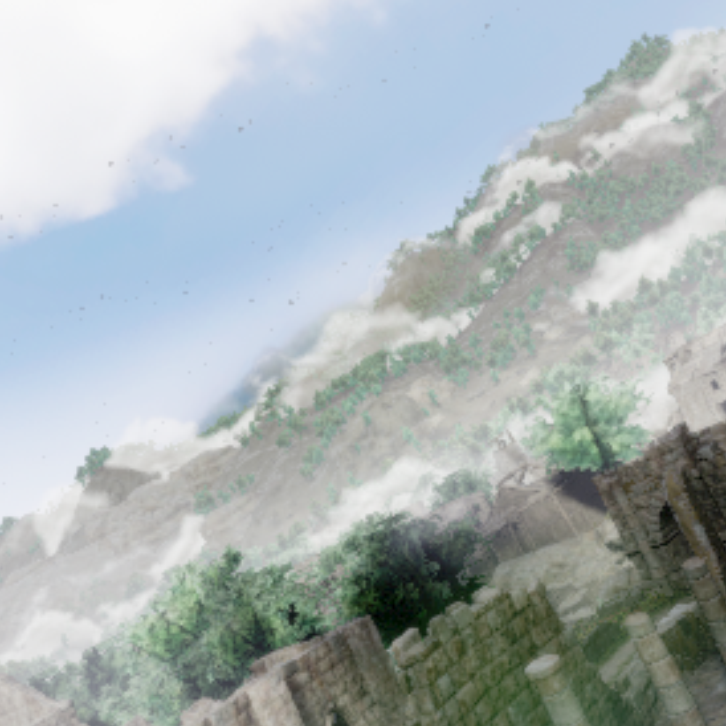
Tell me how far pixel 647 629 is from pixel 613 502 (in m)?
24.5

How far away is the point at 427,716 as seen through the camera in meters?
15.0

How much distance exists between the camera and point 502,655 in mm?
16791

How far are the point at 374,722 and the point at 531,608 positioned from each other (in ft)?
46.2

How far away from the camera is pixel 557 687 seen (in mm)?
13240

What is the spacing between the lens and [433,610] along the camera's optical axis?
119 feet

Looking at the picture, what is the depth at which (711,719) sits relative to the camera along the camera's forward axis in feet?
61.1

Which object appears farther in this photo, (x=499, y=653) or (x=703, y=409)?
(x=703, y=409)

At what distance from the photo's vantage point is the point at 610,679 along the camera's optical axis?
97.9 ft

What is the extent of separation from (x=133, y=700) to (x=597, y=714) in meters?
37.7

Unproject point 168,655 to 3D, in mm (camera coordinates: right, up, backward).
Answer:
(-11217, -17165, -49255)

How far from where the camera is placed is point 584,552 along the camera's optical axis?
235 feet

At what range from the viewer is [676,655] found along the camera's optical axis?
71.5 ft

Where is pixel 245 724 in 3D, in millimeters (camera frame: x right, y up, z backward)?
(-3573, -11193, -25946)

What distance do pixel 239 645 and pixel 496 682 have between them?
2533 cm

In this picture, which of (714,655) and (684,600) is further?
(684,600)

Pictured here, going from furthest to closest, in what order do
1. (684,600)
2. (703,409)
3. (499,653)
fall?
(703,409)
(684,600)
(499,653)

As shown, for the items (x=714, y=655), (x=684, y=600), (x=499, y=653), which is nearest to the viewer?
(x=499, y=653)

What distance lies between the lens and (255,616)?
40896 millimetres

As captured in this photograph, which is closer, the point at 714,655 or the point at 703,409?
the point at 714,655

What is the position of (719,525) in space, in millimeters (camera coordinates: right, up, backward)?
(11455, -5299, -26747)

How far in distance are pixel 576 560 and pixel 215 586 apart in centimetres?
3389

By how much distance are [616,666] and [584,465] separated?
48.1 meters
